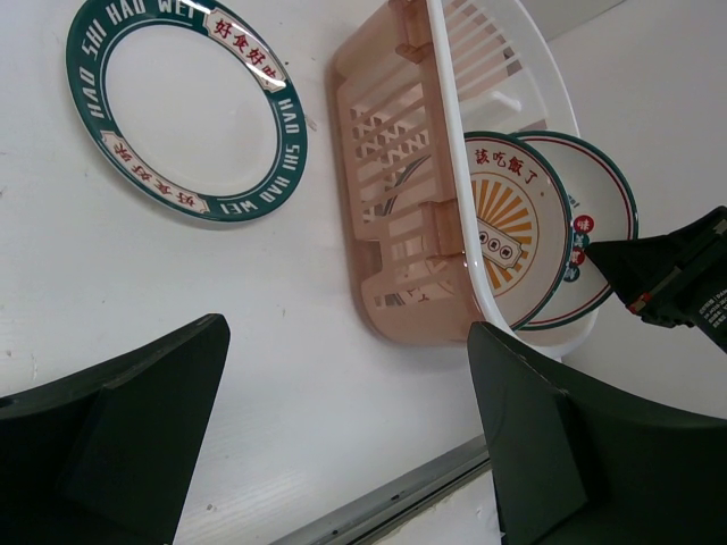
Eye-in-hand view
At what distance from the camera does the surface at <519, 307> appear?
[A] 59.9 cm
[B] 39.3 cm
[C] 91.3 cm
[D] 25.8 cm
B
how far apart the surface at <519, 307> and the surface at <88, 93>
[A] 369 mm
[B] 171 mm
A
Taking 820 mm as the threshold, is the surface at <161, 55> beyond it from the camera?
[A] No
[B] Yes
A
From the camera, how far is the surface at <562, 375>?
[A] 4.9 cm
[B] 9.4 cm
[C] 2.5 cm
B
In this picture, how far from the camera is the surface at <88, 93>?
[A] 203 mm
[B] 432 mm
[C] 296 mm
C
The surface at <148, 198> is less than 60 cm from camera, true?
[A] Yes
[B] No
A
